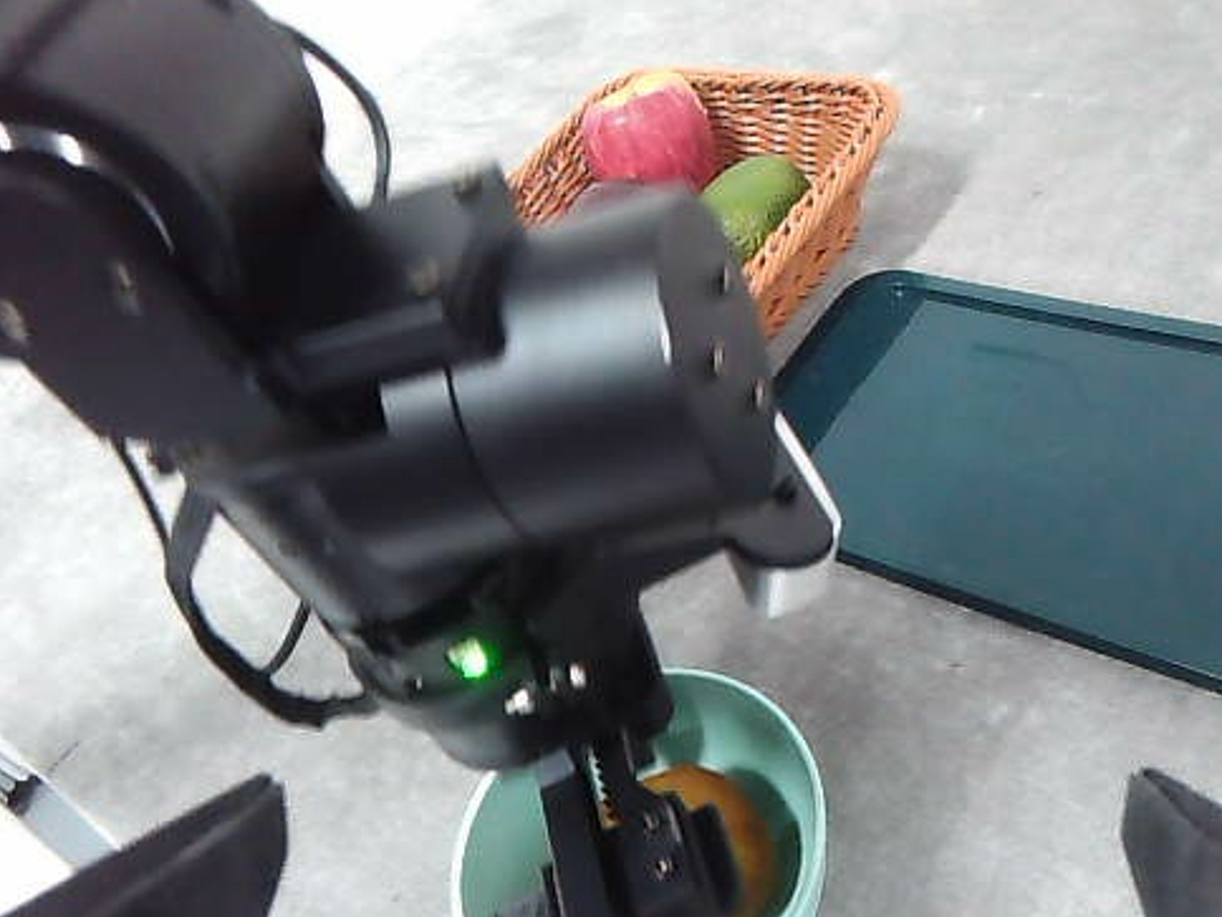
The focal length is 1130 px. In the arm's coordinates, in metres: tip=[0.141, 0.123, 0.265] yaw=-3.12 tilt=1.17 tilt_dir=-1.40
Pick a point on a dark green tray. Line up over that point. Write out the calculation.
Dark green tray: pixel (1198, 501)
Spot straight below the gripper: below the picture
Error right in the picture ≈ 0.112 m
Error up in the picture ≈ 0.242 m
Picture right, in the arm's axes = (cos(yaw), sin(yaw)) = (cos(-3.12), sin(-3.12)) = (-1.000, -0.022)
Picture up, in the arm's axes = (-sin(yaw), cos(yaw)) = (0.022, -1.000)
Move = error right × picture right + error up × picture up = 0.112 × (-1.000, -0.022) + 0.242 × (0.022, -1.000) = (-0.107, -0.244) m
Target = tip + move = (0.141, 0.123) + (-0.107, -0.244) = (0.034, -0.121) m
Length of the move = √((-0.107)² + (-0.244)²) = 0.266 m
Lined up already (within 0.02 m)? 0.266 ≥ 0.02, so no
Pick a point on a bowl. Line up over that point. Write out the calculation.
Bowl: pixel (725, 728)
Spot straight below the gripper: below the picture
Error right in the picture ≈ -0.059 m
Error up in the picture ≈ 0.147 m
Picture right, in the arm's axes = (cos(yaw), sin(yaw)) = (cos(-3.12), sin(-3.12)) = (-1.000, -0.022)
Picture up, in the arm's axes = (-sin(yaw), cos(yaw)) = (0.022, -1.000)
Move = error right × picture right + error up × picture up = -0.059 × (-1.000, -0.022) + 0.147 × (0.022, -1.000) = (0.062, -0.146) m
Target = tip + move = (0.141, 0.123) + (0.062, -0.146) = (0.203, -0.023) m
Length of the move = √(0.062² + (-0.146)²) = 0.159 m
Lined up already (within 0.02 m)? 0.159 ≥ 0.02, so no
